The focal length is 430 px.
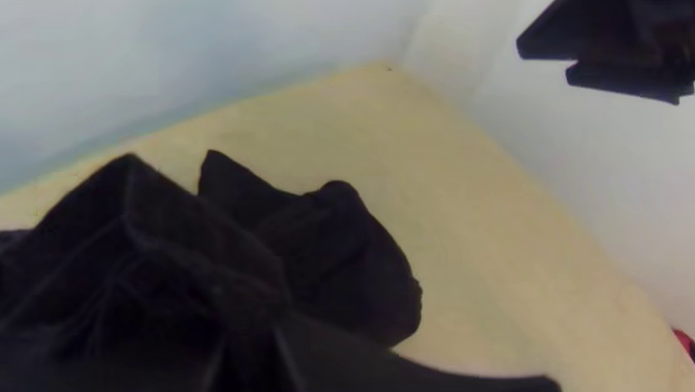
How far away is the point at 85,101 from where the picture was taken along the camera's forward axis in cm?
34.5

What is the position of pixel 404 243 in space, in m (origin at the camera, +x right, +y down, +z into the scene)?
(0.051, 0.040, 0.377)

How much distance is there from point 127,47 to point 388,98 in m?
0.309

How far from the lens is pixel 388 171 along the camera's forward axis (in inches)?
17.03

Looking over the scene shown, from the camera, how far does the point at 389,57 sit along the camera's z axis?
2.768 feet

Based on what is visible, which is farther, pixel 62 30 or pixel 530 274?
pixel 530 274

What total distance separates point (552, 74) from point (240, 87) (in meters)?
1.426

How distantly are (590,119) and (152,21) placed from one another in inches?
62.89

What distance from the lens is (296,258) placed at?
0.287 m

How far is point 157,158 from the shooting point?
1.126ft

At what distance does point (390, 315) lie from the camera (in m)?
0.294

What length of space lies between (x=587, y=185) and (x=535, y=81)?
0.457 metres

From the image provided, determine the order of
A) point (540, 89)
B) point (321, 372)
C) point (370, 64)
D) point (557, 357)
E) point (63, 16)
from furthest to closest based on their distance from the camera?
1. point (540, 89)
2. point (370, 64)
3. point (557, 357)
4. point (63, 16)
5. point (321, 372)

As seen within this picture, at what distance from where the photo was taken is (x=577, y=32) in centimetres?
16.6

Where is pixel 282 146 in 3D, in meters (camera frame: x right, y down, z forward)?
(-0.061, -0.047, 0.405)

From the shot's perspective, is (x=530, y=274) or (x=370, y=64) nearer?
(x=530, y=274)

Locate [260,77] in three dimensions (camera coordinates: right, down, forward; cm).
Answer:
(-11.1, -15.8, 55.1)

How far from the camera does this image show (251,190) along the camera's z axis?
11.83 inches

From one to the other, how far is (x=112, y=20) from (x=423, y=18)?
0.685m

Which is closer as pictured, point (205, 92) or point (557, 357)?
point (557, 357)

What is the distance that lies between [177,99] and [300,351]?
447mm

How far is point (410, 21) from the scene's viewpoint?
2.681ft

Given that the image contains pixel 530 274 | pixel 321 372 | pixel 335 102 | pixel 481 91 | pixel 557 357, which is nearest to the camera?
pixel 321 372
